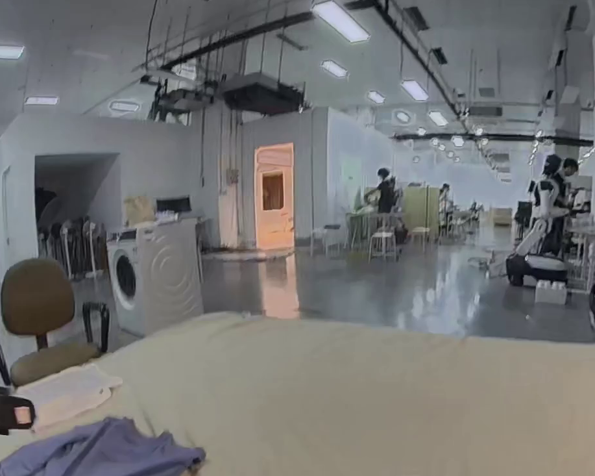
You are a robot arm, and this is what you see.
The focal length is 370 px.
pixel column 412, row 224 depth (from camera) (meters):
6.9
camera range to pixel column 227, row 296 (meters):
4.1
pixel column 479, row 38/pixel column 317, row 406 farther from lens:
pixel column 479, row 38
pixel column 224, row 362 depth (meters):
1.0
